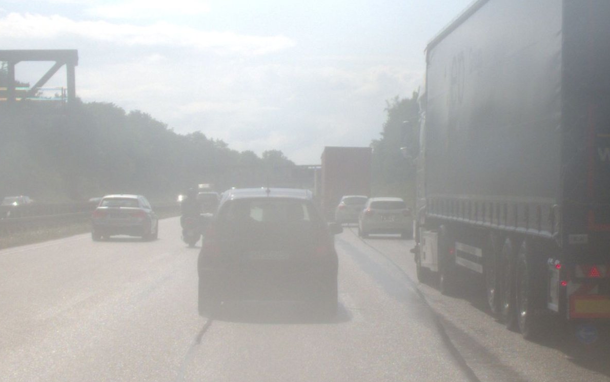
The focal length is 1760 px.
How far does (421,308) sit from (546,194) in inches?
224

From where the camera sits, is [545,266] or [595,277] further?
[545,266]

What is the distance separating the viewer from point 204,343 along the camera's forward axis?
690 inches

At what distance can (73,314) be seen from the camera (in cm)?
2114

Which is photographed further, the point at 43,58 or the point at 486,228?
the point at 43,58

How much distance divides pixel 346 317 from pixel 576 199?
6095 mm

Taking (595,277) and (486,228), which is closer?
(595,277)

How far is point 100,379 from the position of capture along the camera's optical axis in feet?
45.4

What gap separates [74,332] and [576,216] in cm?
603

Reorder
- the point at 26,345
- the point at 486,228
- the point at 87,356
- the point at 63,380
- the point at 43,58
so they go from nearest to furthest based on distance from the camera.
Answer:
1. the point at 63,380
2. the point at 87,356
3. the point at 26,345
4. the point at 486,228
5. the point at 43,58

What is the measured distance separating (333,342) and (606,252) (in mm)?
3665

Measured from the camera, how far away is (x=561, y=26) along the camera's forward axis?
54.0 ft

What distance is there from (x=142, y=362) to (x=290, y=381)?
1932mm

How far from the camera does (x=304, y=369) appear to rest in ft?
49.8

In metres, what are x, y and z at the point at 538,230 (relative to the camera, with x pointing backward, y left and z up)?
(-17.88, -2.38, -0.40)

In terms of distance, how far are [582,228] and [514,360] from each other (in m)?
1.58

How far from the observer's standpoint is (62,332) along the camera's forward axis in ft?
61.5

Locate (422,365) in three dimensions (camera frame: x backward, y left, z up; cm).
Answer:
(-1529, -102, -151)

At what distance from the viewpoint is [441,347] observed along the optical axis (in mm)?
17139

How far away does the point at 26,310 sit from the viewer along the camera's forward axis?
72.6 feet

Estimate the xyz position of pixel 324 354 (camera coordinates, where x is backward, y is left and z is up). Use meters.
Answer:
(-16.48, -0.19, -1.52)

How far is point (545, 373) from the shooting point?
15.1 meters

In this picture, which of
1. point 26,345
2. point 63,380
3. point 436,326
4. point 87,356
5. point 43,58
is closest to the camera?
point 63,380
